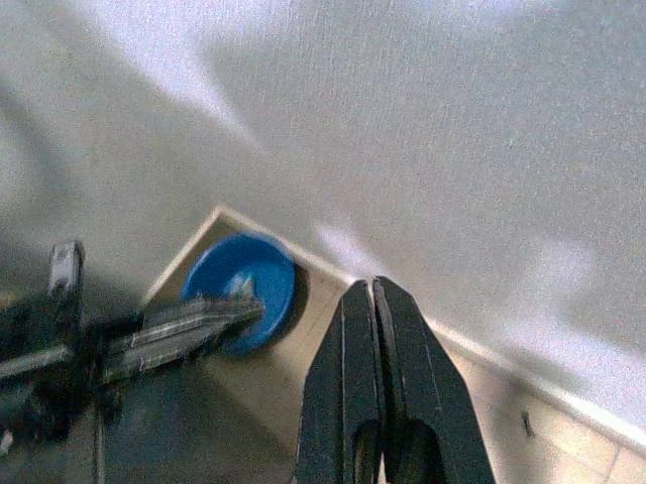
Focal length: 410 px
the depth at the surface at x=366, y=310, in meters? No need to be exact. 0.09 m.
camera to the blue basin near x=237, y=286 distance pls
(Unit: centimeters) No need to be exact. 96 cm.
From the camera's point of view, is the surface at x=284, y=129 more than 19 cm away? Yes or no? Yes.
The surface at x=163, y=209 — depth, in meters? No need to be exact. 0.89 m.
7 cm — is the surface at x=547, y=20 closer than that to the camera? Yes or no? No.
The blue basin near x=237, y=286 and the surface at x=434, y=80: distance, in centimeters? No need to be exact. 80 cm.
